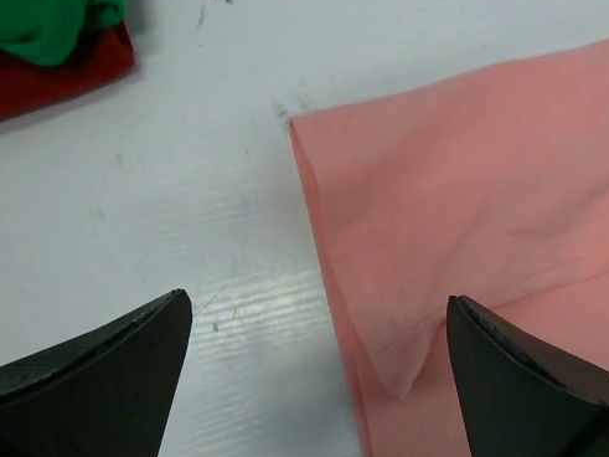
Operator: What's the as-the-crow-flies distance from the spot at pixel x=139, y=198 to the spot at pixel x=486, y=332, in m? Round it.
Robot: 0.19m
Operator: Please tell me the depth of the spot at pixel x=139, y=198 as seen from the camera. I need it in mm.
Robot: 250mm
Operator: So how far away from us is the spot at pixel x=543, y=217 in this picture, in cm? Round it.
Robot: 24cm
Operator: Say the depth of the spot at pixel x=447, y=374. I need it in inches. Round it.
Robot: 9in
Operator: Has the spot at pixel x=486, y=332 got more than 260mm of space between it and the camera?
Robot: No
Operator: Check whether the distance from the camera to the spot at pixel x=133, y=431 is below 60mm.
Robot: No
